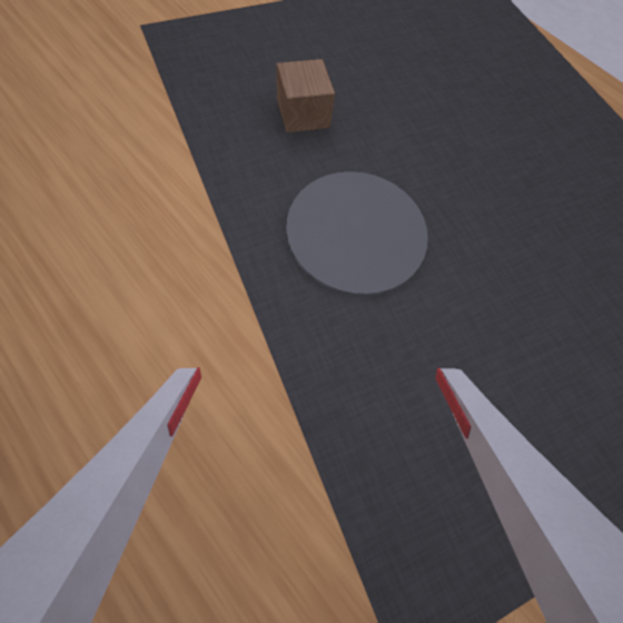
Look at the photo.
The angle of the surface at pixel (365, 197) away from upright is 90 degrees.
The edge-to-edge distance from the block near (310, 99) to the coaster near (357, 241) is 4.8 centimeters.
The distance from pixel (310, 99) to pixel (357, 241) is 11.1 centimeters.
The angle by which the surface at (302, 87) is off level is 0 degrees.
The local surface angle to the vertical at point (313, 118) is 0 degrees.
